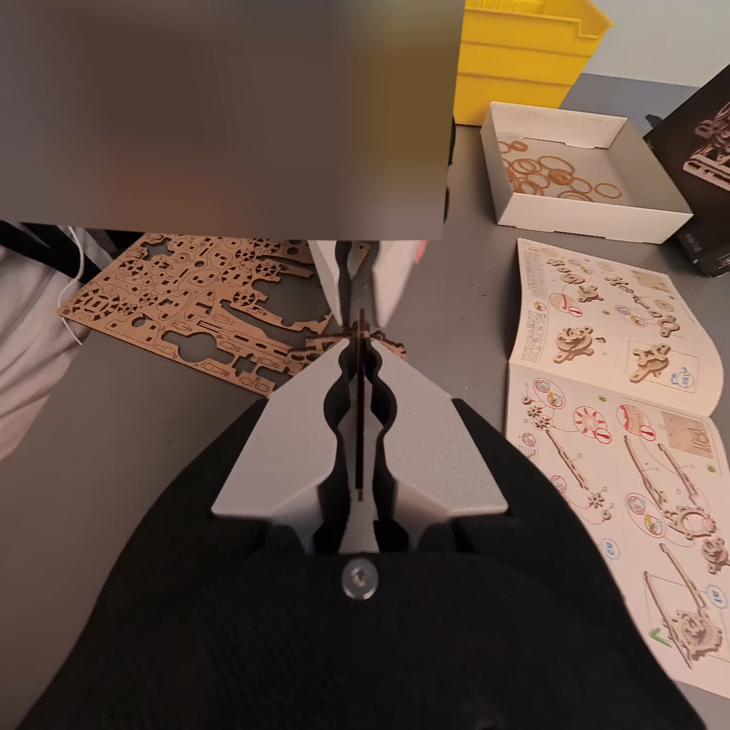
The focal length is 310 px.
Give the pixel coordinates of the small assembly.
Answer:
(347, 335)

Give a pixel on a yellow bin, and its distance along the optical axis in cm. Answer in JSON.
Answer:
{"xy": [521, 51], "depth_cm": 33.2}

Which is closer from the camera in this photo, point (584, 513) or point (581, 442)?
point (584, 513)

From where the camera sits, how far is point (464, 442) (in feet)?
0.262

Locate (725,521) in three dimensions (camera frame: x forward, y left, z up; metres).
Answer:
(0.182, -0.214, -0.093)

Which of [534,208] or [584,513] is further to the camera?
[534,208]

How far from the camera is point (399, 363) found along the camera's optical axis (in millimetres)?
113

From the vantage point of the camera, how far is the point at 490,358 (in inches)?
8.99

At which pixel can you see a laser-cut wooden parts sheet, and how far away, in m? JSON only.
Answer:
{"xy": [189, 300], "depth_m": 0.233}

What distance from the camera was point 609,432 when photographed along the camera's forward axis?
8.01 inches

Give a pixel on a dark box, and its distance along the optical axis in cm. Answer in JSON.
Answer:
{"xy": [707, 165], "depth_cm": 28.8}

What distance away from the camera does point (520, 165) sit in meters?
0.361

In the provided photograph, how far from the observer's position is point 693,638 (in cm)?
15.4

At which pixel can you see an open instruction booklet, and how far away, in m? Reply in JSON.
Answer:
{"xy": [616, 395], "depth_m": 0.218}

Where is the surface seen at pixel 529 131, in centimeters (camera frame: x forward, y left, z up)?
(38.9, -20.8, 29.7)

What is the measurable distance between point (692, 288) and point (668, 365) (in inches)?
5.01

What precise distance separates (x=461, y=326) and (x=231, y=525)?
0.216 metres

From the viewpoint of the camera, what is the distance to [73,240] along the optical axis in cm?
23.9

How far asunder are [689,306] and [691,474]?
16.2 cm

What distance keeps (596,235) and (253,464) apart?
0.380 meters

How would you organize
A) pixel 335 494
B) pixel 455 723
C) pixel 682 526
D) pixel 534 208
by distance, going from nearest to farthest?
pixel 455 723
pixel 335 494
pixel 682 526
pixel 534 208

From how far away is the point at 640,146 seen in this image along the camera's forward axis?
34.6cm
